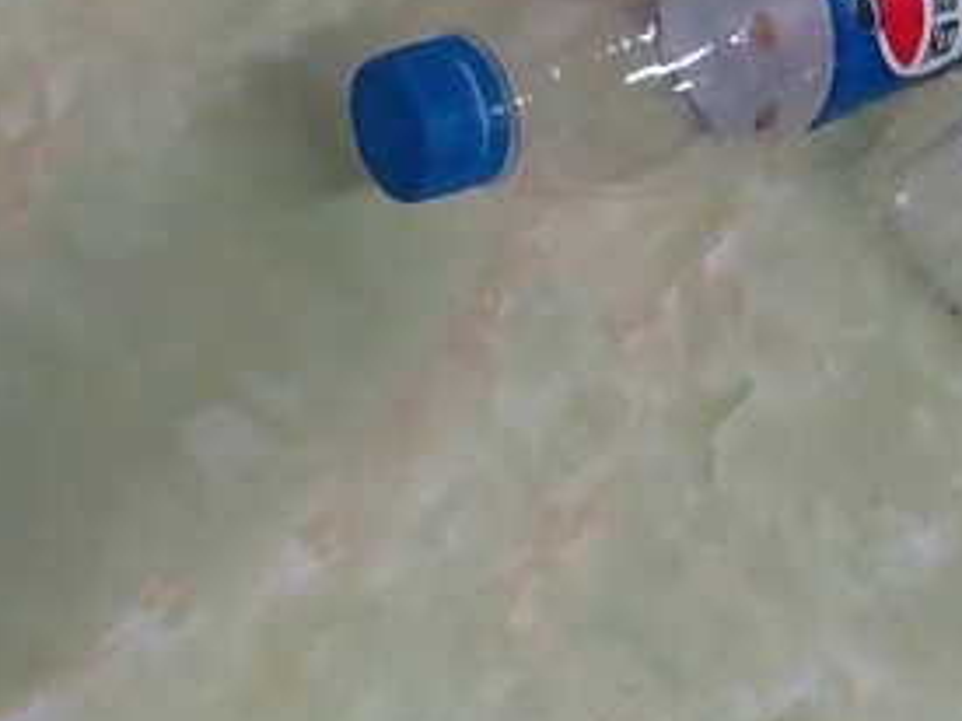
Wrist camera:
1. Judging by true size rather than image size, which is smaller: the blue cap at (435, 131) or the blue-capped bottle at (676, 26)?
blue cap
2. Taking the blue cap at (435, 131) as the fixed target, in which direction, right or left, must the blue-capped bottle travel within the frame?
left
